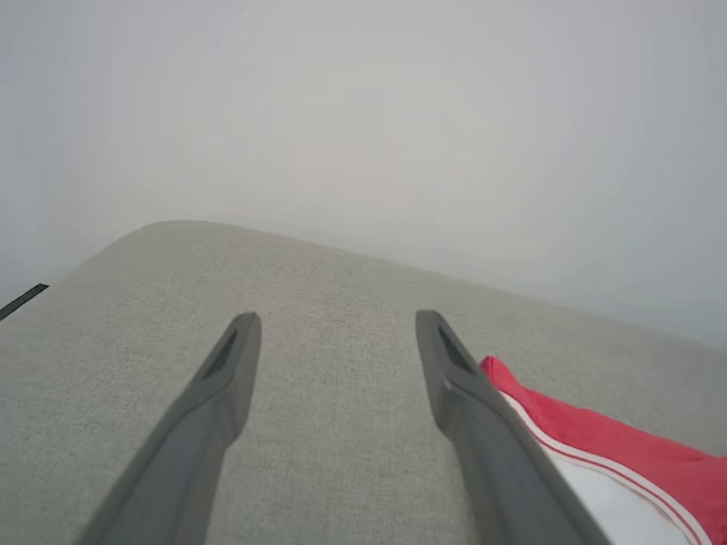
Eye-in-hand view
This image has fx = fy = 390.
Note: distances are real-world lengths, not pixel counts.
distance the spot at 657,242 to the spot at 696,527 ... 0.54 metres
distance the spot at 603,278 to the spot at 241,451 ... 0.67 metres
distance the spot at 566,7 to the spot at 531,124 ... 0.15 metres
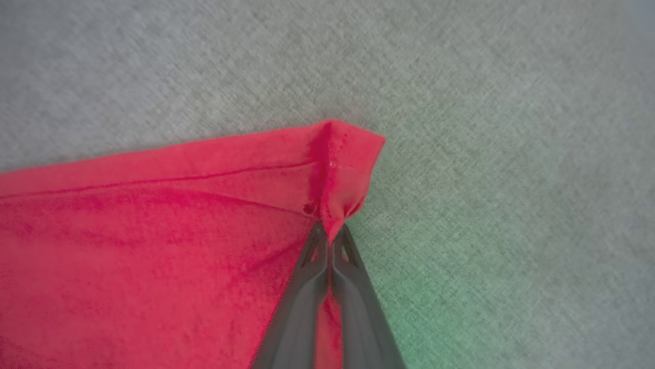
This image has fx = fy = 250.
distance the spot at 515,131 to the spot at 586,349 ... 0.12 metres
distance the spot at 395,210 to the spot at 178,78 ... 0.09 metres
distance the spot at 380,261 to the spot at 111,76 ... 0.11 metres
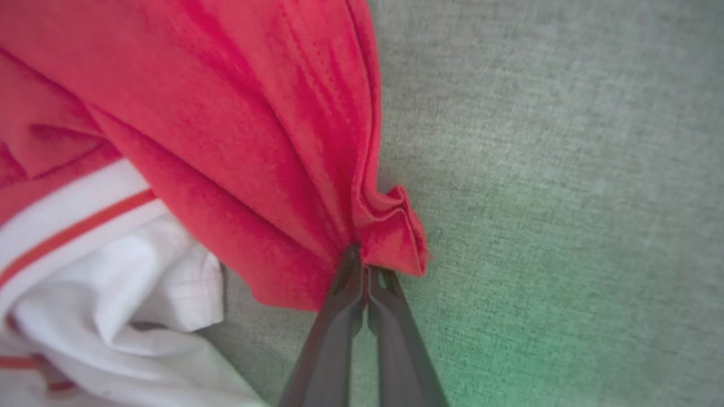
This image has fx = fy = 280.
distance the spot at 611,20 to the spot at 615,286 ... 0.07 metres
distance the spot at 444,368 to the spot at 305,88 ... 0.09 metres
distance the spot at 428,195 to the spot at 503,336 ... 0.05 metres
